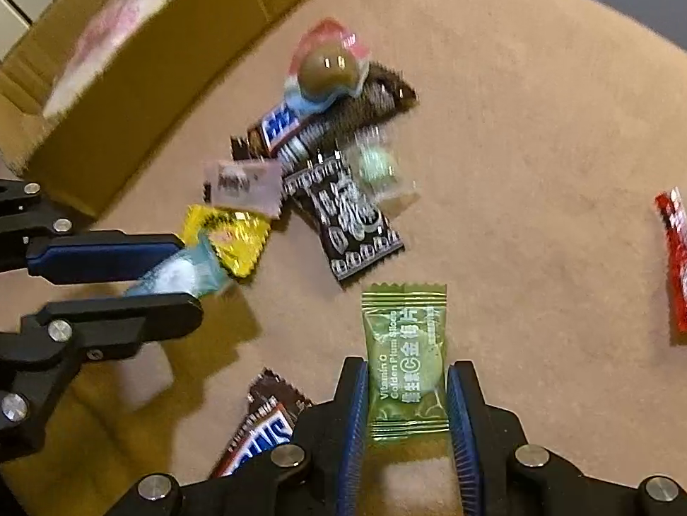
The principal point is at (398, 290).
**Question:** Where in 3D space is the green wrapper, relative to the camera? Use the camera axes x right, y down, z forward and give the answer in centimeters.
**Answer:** (0.1, 1.6, 12.2)

